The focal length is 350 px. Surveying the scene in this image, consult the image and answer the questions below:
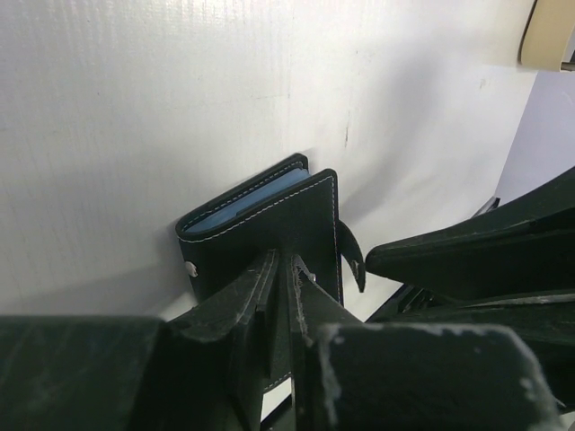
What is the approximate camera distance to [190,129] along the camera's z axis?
0.390 ft

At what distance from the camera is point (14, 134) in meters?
0.08

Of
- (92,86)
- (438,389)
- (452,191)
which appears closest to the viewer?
(438,389)

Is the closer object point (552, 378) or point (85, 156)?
point (85, 156)

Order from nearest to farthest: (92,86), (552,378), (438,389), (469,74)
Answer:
(438,389), (92,86), (552,378), (469,74)

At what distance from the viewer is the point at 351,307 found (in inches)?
11.64

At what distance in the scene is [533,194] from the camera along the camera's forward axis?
0.557 feet

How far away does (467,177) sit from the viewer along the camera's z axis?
431 mm

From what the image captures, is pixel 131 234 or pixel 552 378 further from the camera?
pixel 552 378

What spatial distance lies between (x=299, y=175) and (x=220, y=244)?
0.05 meters

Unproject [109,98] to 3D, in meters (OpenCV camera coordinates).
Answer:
(-0.050, -0.033, 0.096)

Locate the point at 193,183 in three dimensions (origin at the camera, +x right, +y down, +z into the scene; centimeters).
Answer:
(-3.6, -1.3, 12.8)

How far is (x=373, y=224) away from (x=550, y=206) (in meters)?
0.12

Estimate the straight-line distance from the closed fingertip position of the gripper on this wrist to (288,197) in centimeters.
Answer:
2.6

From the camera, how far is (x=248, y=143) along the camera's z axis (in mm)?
141

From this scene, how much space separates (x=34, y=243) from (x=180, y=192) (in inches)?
1.80

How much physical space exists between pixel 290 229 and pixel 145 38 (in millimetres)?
91

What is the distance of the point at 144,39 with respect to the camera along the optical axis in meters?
0.10

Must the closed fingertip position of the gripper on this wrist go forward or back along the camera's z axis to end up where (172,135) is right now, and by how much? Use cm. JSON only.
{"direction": "back", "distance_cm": 3.5}

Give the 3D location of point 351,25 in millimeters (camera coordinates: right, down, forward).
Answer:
(28, -90, 162)

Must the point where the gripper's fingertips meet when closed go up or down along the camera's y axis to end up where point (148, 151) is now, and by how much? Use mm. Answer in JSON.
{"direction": "up", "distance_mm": 37}

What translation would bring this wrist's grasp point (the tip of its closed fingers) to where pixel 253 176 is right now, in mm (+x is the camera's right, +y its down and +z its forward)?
(-11, -34, 1)

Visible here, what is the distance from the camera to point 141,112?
104mm

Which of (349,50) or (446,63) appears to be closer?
(349,50)

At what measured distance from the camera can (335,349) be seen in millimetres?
33

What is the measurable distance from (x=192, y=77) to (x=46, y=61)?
0.133 feet
